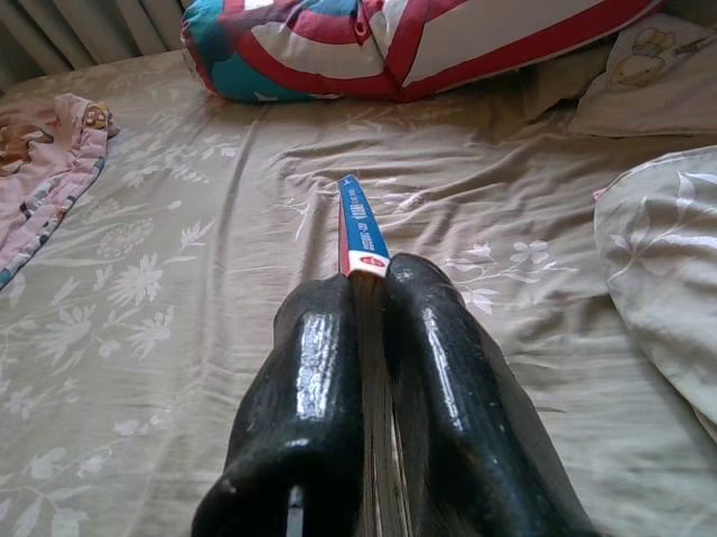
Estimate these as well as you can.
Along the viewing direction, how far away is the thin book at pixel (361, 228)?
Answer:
About 0.113 meters
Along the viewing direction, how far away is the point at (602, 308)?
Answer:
About 0.422 meters
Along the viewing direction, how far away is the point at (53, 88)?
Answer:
About 1.248 meters
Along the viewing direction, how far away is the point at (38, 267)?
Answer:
About 0.681 meters
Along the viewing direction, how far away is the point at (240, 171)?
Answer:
About 0.743 meters
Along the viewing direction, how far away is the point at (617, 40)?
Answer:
About 0.564 meters
